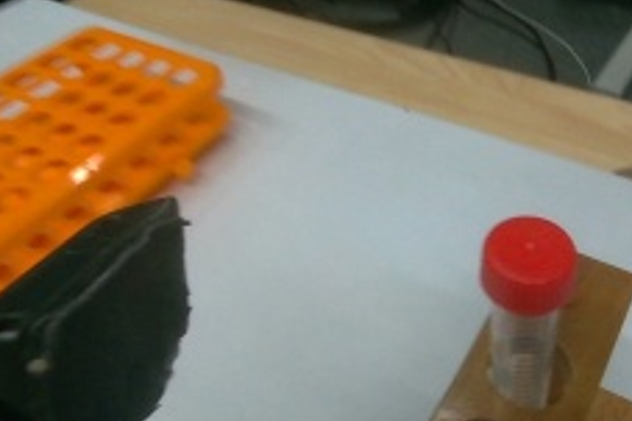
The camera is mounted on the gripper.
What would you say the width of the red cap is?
19 millimetres

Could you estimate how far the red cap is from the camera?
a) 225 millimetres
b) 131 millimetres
b

